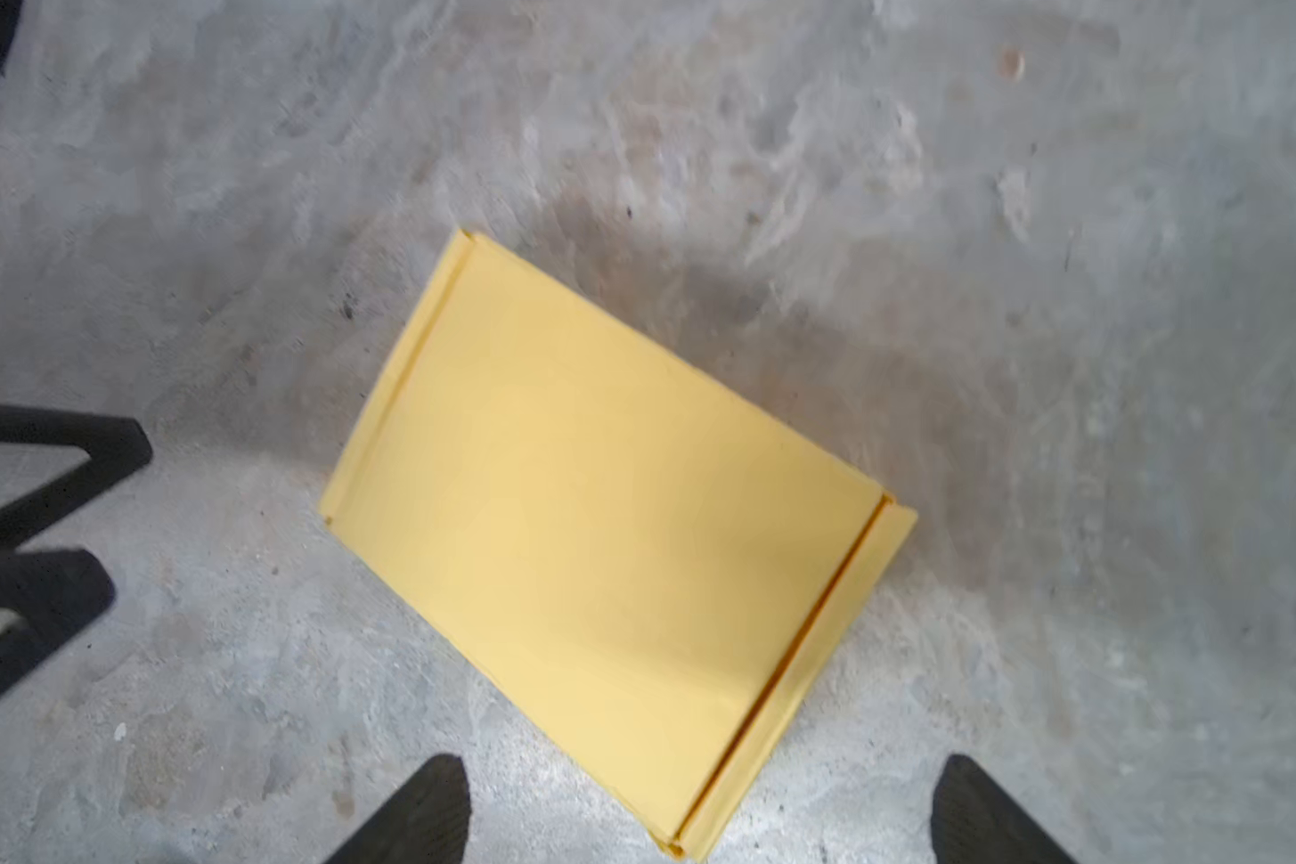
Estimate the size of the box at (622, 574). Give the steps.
Real span ≈ 15.9 cm
Endpoints: (362, 411), (809, 691)
Apparent span = √((809 - 362)² + (691 - 411)²) = 527 px
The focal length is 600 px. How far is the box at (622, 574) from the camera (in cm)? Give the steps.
Distance from the camera = focal length · real span / apparent span = 600 · 15.9 / 527 = 18.1 cm
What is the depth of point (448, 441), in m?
0.185
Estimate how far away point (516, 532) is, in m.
0.175
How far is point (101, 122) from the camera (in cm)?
32.8
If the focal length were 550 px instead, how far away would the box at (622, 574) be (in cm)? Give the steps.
Distance from the camera = focal length · real span / apparent span = 550 · 15.9 / 527 = 16.6 cm
